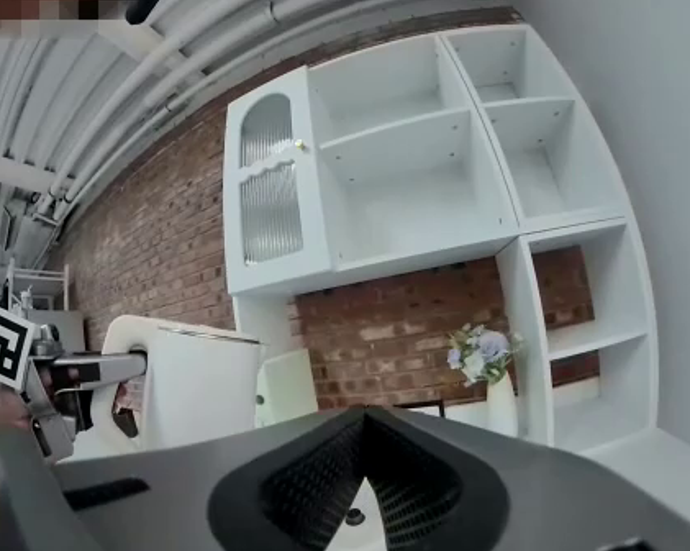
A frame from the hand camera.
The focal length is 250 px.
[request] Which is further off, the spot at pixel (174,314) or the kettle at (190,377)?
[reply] The spot at pixel (174,314) is further.
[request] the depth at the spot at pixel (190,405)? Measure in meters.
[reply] The spot at pixel (190,405) sits about 0.246 meters away.
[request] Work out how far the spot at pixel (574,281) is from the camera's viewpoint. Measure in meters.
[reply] Around 0.609 meters.
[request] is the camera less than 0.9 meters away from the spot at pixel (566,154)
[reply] Yes
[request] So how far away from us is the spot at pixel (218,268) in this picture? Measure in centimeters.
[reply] About 110.3 centimeters from the camera.
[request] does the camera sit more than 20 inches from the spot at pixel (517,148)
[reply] Yes
